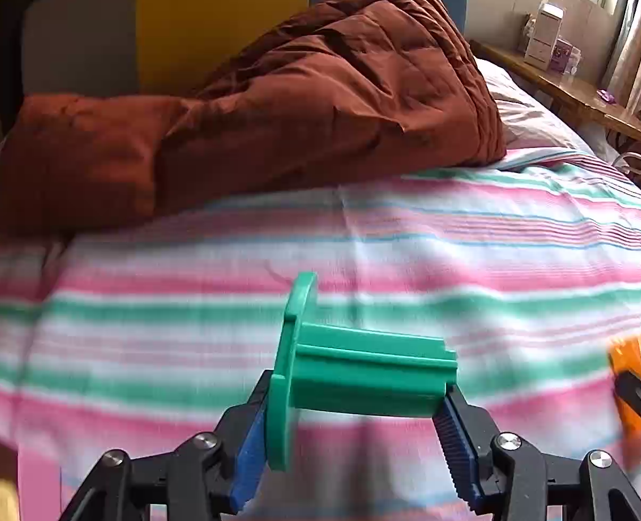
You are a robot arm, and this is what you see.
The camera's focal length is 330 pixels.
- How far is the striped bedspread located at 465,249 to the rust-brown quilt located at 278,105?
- 16 cm
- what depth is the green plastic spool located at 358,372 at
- 10 cm
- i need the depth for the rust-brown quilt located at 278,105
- 20 cm
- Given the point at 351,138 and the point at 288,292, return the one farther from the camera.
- the point at 351,138
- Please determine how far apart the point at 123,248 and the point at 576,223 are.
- 37 cm
